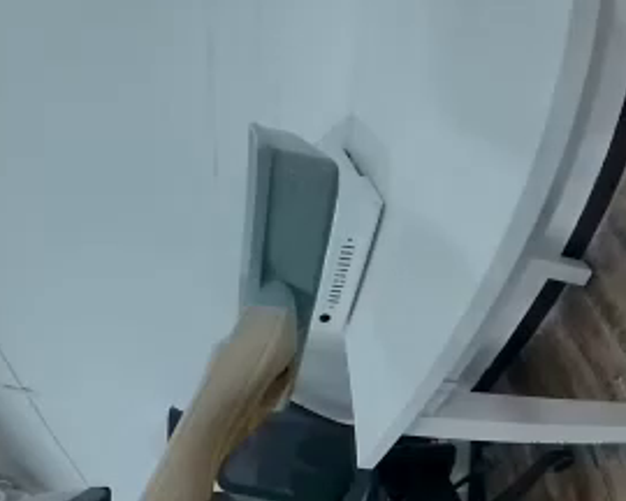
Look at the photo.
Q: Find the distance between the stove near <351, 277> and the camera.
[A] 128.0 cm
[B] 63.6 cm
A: [B] 63.6 cm
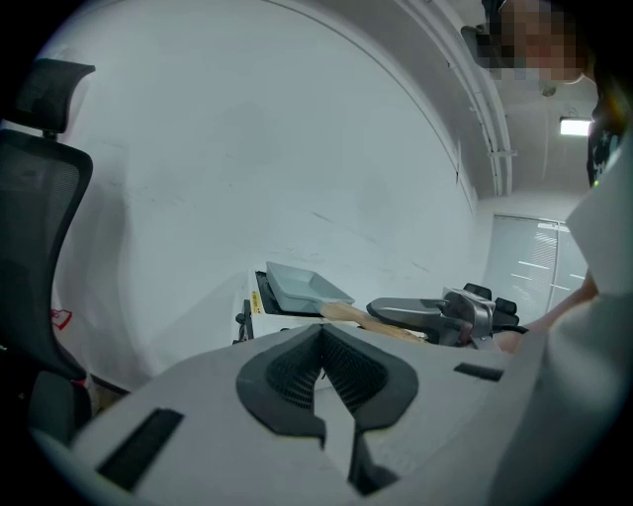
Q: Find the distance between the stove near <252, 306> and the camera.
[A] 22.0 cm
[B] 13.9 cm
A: [A] 22.0 cm
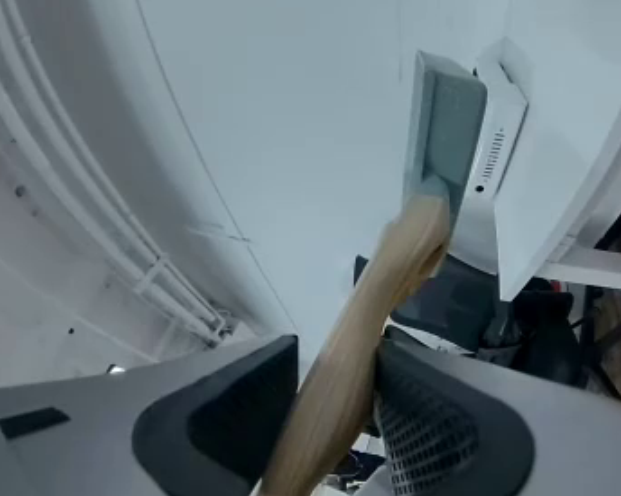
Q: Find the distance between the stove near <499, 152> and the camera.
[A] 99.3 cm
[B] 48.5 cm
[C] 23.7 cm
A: [B] 48.5 cm
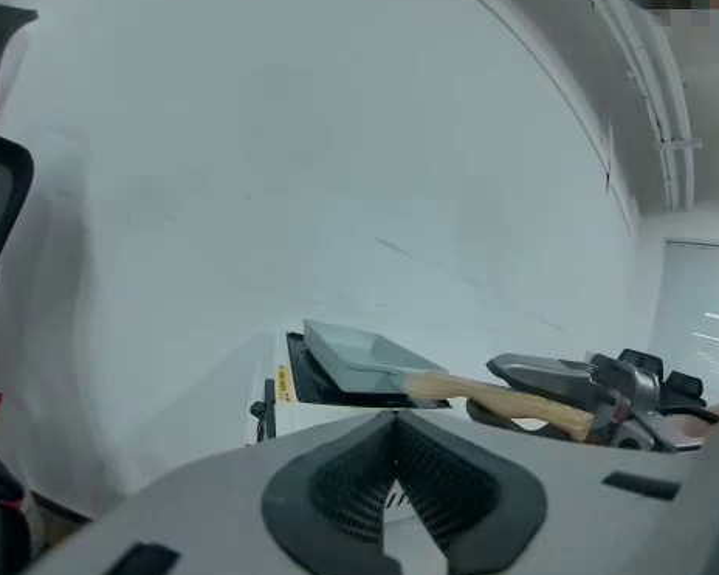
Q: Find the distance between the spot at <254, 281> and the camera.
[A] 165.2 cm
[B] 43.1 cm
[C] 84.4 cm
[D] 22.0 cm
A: [B] 43.1 cm
